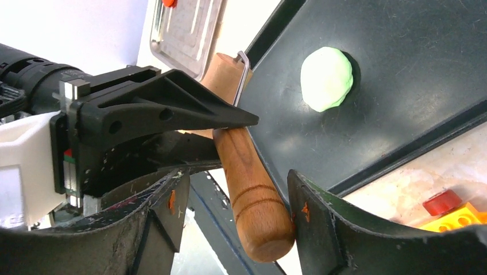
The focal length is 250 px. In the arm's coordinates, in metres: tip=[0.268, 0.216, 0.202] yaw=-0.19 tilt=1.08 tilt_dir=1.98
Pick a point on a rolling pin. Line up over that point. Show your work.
Rolling pin: at (261, 215)
Spot straight below the gripper: (359, 151)
Offset right in the image: about 0.030 m, after correcting for the viewing angle (in raw pixels, the point is left of the landing spot)
Offset up in the image: about -0.014 m
Image right, in the arm's axes = (cos(yaw), sin(yaw)) = (cos(-0.19), sin(-0.19)) = (0.982, -0.189)
Image up, in the arm's axes = (-sin(yaw), cos(yaw)) = (0.189, 0.982)
Move = offset right * image right + offset up * image up = 0.030 * (0.982, -0.189) + (-0.014) * (0.189, 0.982) = (0.027, -0.019) m
Goal = tip + move = (0.268, 0.216) + (0.027, -0.019) = (0.295, 0.197) m
Distance to move = sqrt(0.027^2 + (-0.019)^2) = 0.033 m
Already lined up (within 0.02 m)? 0.033 >= 0.02, so no
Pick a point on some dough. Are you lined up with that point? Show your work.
Dough: at (327, 78)
Spot straight below the gripper: (359, 151)
Offset right in the image: about -0.029 m
Offset up in the image: about 0.082 m
Image right, in the arm's axes = (cos(yaw), sin(yaw)) = (cos(-0.19), sin(-0.19)) = (0.982, -0.189)
Image up, in the arm's axes = (-sin(yaw), cos(yaw)) = (0.189, 0.982)
Move = offset right * image right + offset up * image up = -0.029 * (0.982, -0.189) + 0.082 * (0.189, 0.982) = (-0.013, 0.086) m
Goal = tip + move = (0.268, 0.216) + (-0.013, 0.086) = (0.255, 0.302) m
Distance to move = sqrt((-0.013)^2 + 0.086^2) = 0.087 m
Lined up (within 0.02 m)? 0.087 >= 0.02, so no
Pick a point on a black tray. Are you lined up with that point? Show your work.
Black tray: at (413, 42)
Spot straight below the gripper: (359, 151)
Offset right in the image: about 0.048 m
Offset up in the image: about 0.111 m
Image right, in the arm's axes = (cos(yaw), sin(yaw)) = (cos(-0.19), sin(-0.19)) = (0.982, -0.189)
Image up, in the arm's axes = (-sin(yaw), cos(yaw)) = (0.189, 0.982)
Move = offset right * image right + offset up * image up = 0.048 * (0.982, -0.189) + 0.111 * (0.189, 0.982) = (0.068, 0.100) m
Goal = tip + move = (0.268, 0.216) + (0.068, 0.100) = (0.336, 0.316) m
Distance to move = sqrt(0.068^2 + 0.100^2) = 0.121 m
Lined up (within 0.02 m)? 0.121 >= 0.02, so no
